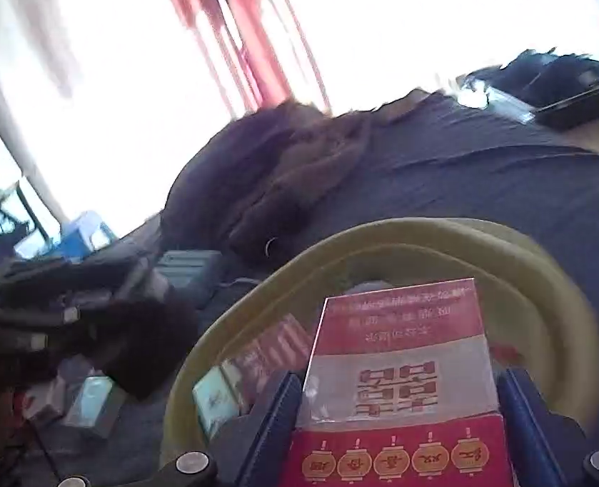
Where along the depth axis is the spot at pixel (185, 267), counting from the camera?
56.0 cm
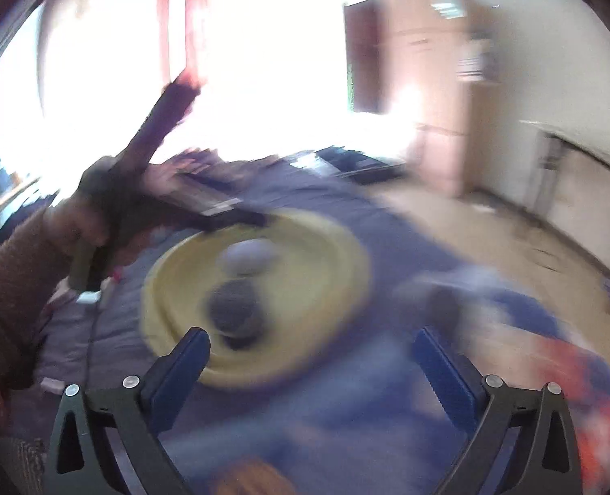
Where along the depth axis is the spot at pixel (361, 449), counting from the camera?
16.1 cm
